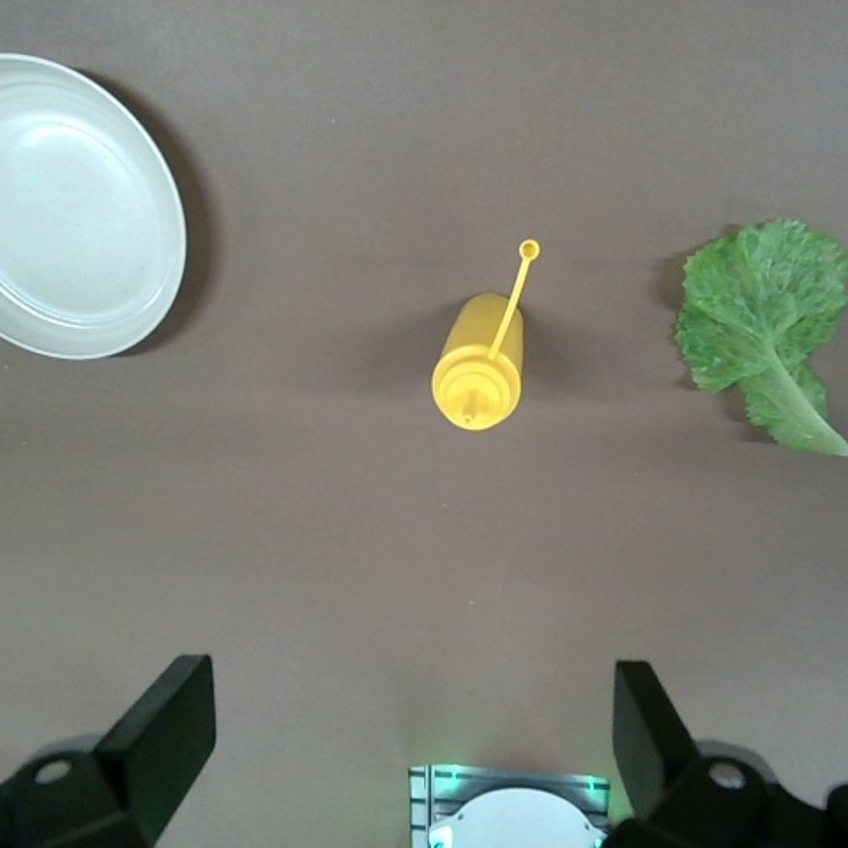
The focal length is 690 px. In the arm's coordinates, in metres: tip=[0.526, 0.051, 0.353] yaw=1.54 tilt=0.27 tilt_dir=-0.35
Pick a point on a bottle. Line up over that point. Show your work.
Bottle: pixel (479, 363)
Where the gripper would land: (473, 402)
Error right in the picture ≈ 0.002 m
Error up in the picture ≈ 0.020 m
Picture right, in the arm's axes = (cos(yaw), sin(yaw)) = (cos(1.54), sin(1.54)) = (0.031, 1.000)
Picture up, in the arm's axes = (-sin(yaw), cos(yaw)) = (-1.000, 0.031)
Move = error right × picture right + error up × picture up = 0.002 × (0.031, 1.000) + 0.020 × (-1.000, 0.031) = (-0.020, 0.003) m
New position = tip + move = (0.526, 0.051) + (-0.020, 0.003) = (0.506, 0.054) m
Distance to move = √((-0.020)² + 0.003²) = 0.02022 m
Lined up before moving (within 0.02 m)? 0.02022 ≥ 0.02, so no
